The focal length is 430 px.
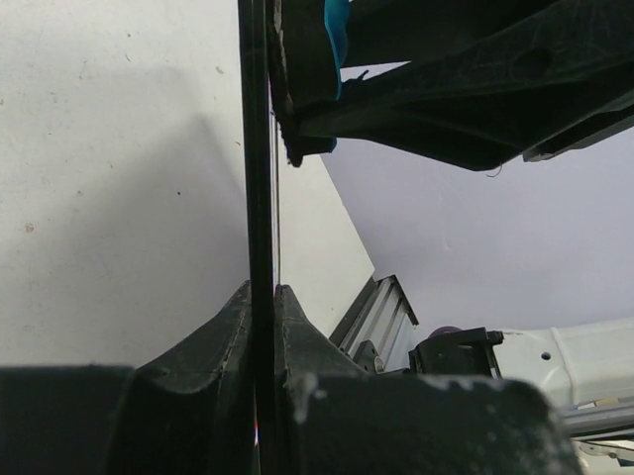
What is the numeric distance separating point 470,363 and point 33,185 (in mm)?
345

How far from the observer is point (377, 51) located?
168mm

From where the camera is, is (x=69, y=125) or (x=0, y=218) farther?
(x=69, y=125)

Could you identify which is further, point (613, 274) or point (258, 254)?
point (613, 274)

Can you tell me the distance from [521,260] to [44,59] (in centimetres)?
62.6

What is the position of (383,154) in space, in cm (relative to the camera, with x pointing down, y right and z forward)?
(-12.6, 10.0, 66.4)

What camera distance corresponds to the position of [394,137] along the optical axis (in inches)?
6.53

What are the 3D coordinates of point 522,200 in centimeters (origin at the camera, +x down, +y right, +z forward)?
(-5.2, 28.6, 62.2)

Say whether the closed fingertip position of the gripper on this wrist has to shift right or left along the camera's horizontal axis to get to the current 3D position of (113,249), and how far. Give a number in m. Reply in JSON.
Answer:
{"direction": "left", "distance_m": 0.110}

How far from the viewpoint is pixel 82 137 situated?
27.0 centimetres

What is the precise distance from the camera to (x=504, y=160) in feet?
0.543

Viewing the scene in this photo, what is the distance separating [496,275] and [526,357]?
32.2 centimetres

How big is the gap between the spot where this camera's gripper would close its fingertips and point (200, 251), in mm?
198

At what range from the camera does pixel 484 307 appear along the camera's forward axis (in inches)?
26.78

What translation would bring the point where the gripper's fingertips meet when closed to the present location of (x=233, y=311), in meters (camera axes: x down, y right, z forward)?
(0.001, -0.005, -0.035)

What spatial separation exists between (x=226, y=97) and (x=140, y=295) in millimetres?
278

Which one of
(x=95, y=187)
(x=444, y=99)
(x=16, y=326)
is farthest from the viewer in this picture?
(x=95, y=187)

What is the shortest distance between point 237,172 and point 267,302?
1.110 ft

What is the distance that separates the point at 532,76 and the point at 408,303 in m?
0.631

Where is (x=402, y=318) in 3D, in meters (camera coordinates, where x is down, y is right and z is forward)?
(0.128, 0.134, 0.687)

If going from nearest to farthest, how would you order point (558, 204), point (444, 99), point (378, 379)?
point (378, 379) → point (444, 99) → point (558, 204)

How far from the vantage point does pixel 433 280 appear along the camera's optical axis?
2.281 feet

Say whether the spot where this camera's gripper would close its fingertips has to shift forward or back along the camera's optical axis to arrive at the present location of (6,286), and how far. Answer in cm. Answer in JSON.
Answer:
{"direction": "forward", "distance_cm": 4.6}

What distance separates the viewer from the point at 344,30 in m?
0.143

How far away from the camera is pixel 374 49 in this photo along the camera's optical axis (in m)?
0.165

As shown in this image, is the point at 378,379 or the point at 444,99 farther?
the point at 444,99

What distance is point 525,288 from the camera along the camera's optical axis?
65.4 cm
